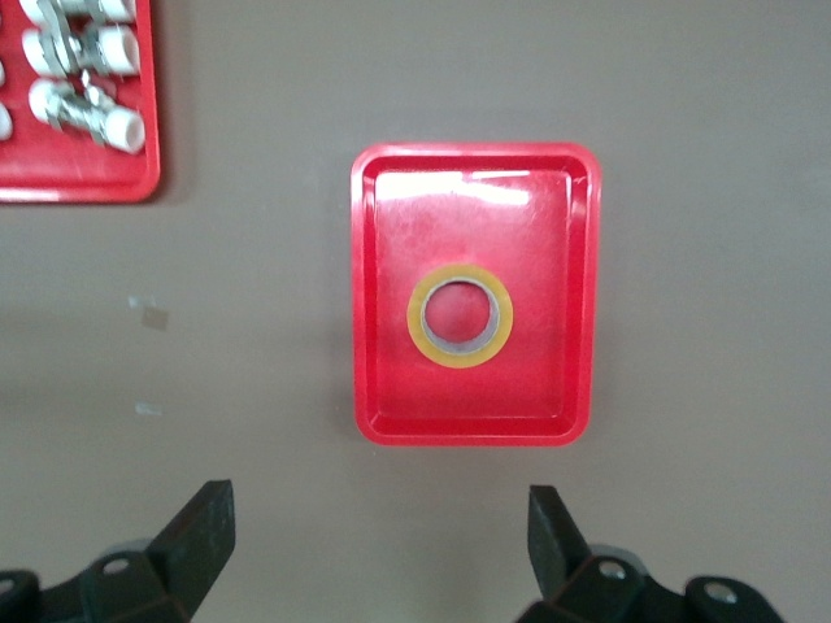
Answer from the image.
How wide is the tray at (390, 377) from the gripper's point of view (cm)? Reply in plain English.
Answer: Something like 26.4 cm.
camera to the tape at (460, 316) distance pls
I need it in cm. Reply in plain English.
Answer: The tape at (460, 316) sits about 57.9 cm away.
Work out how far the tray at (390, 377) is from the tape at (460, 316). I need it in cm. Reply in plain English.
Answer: About 10.9 cm apart.
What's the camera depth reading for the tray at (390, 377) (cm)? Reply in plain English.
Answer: Its depth is about 58.9 cm.
